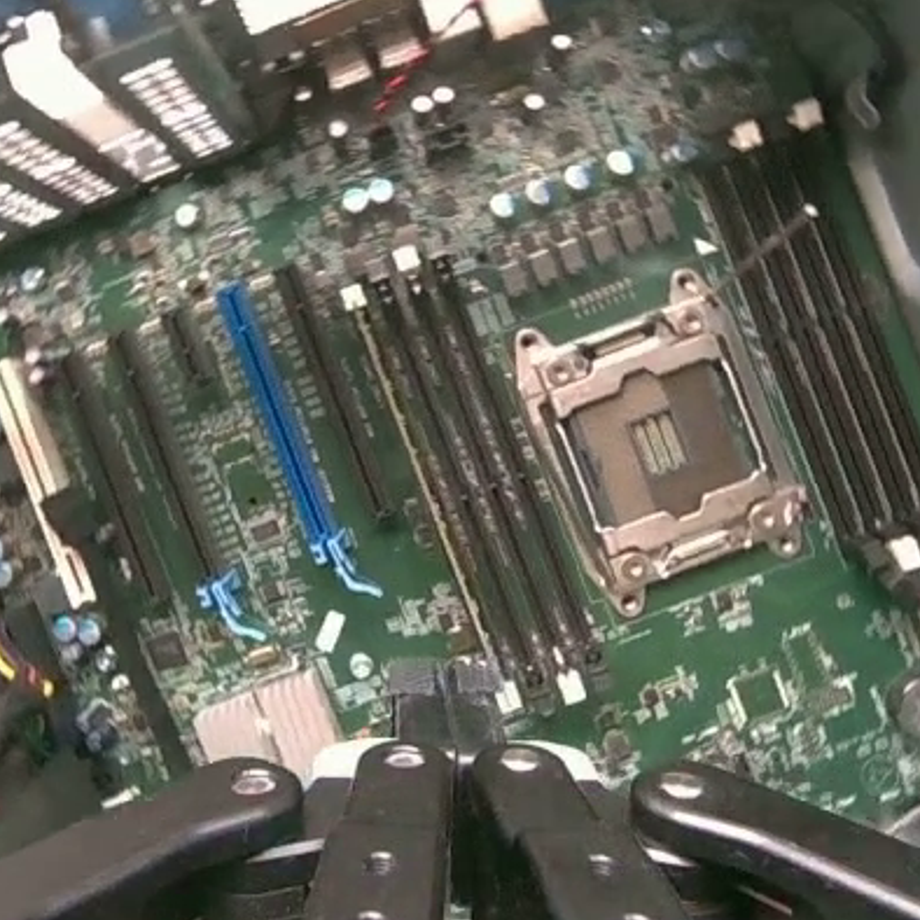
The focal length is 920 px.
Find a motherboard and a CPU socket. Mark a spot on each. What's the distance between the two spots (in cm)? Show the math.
Motherboard: pixel (507, 388), depth ≈ 31.0 cm
CPU socket: pixel (647, 412), depth ≈ 30.6 cm
Gap across the image ≈ 4.7 cm
Depth gap = 31.0 − 30.6 = 0.4 cm
Total distance = √(gap across the image² + depth gap²) = √(4.7² + 0.4²) = 4.7 cm
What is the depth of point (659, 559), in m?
0.30
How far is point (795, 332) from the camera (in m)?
0.30
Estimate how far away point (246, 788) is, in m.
0.10
